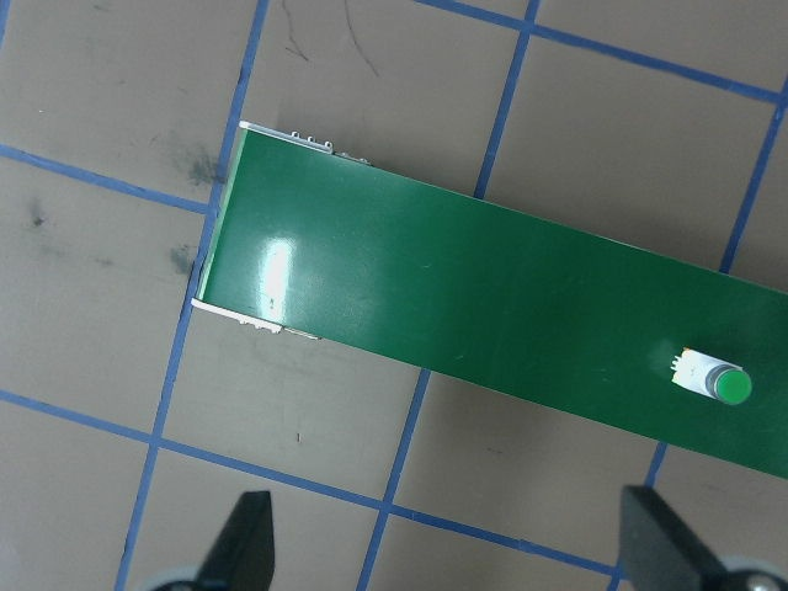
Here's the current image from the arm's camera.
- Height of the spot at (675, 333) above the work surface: 7.2 cm
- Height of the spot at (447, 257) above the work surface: 7.2 cm
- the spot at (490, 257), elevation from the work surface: 7.2 cm
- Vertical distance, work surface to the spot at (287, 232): 7.1 cm
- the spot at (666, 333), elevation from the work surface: 7.2 cm
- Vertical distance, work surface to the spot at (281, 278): 7.0 cm
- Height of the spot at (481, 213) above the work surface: 7.3 cm
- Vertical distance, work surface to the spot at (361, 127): 0.0 cm
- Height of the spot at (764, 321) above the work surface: 7.2 cm
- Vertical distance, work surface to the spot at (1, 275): 0.0 cm
